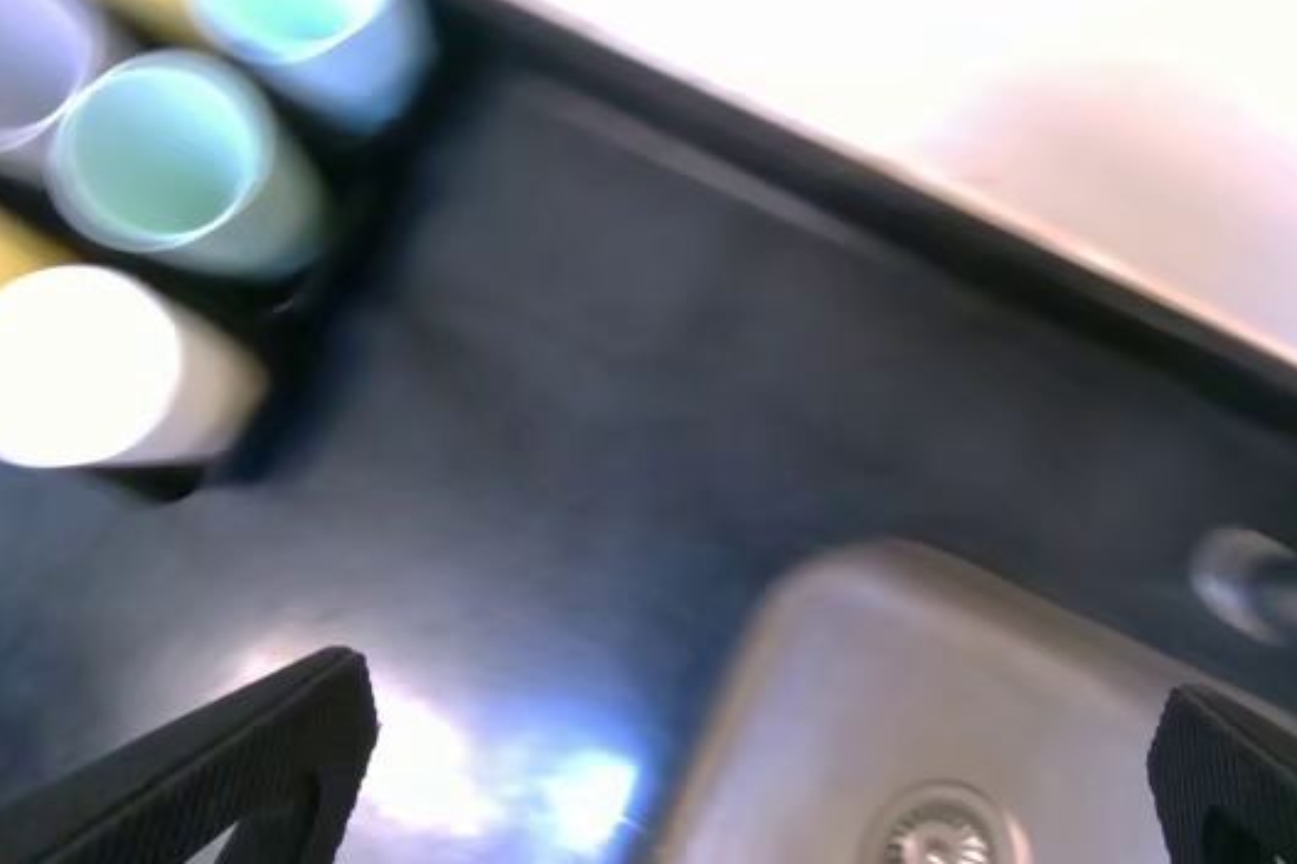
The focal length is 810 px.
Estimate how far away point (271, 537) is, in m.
0.378
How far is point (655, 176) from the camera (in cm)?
40.8
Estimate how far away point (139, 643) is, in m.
0.368
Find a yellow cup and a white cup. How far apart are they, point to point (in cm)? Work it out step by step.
Yellow cup: pixel (18, 249), depth ≈ 32.0 cm
White cup: pixel (116, 385), depth ≈ 29.9 cm
Offset in the image plane ≈ 7.9 cm
Depth offset = 32.0 - 29.9 = 2.1 cm
Straight-line distance = sqrt(offset in the image plane^2 + depth offset^2) = sqrt(7.9^2 + 2.1^2) = 8.2 cm
